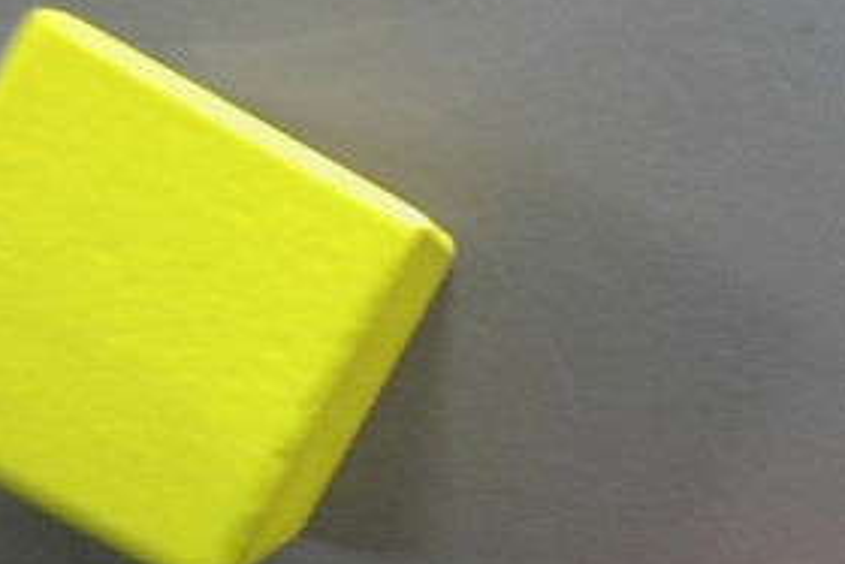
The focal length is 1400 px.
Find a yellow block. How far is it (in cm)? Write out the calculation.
Position in the image: (143, 309)
Edges: (36, 501), (249, 119)
Apparent size = √((249 − 36)² + (501 − 119)²) = 437 px
Real size ≈ 4.8 cm
Distance = focal length × real size ÷ apparent size = 1400 × 4.8 ÷ 437 = 15.4 cm
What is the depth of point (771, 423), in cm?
20.6
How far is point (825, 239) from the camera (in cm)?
20.6
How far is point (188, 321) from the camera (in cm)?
15.4
